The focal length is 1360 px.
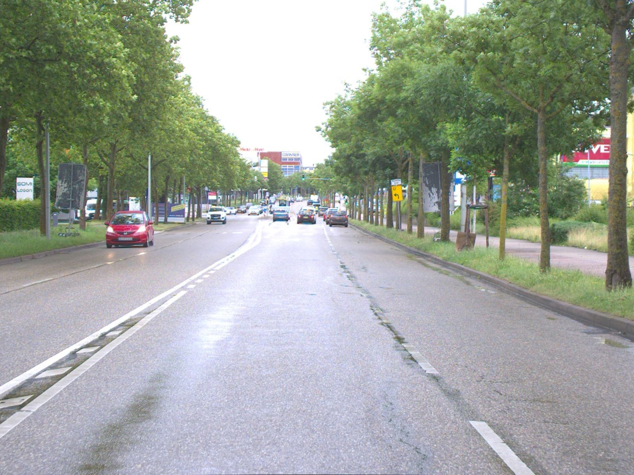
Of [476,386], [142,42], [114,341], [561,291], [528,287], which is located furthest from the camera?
[142,42]

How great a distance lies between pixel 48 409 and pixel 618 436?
13.7 ft

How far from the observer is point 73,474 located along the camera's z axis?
782 cm

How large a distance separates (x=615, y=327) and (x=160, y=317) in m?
6.81

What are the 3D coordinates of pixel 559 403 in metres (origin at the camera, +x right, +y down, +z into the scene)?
(2.01, 1.37, 11.25)

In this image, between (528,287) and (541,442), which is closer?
(541,442)

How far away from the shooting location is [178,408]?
414 inches

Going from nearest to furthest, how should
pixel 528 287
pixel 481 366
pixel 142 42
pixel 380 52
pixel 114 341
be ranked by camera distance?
1. pixel 481 366
2. pixel 114 341
3. pixel 528 287
4. pixel 142 42
5. pixel 380 52

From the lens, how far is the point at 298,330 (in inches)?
677

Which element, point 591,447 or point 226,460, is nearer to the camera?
point 226,460

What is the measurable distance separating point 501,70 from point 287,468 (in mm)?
24332

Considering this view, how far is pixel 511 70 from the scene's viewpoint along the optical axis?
101ft

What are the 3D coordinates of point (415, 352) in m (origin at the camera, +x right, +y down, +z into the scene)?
(1.08, 1.25, 14.84)

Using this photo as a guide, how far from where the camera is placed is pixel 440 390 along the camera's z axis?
38.2 ft

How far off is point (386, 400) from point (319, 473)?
10.2ft

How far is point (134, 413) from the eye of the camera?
1013 centimetres

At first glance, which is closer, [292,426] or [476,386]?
[292,426]

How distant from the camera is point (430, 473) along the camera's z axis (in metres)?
8.03

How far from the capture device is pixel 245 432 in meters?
9.26

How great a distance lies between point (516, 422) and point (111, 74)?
32.0m

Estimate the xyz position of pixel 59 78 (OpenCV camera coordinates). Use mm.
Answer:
(-7352, -4528, 38725)

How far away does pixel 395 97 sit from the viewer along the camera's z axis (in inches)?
2008

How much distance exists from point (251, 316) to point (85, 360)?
19.7 ft
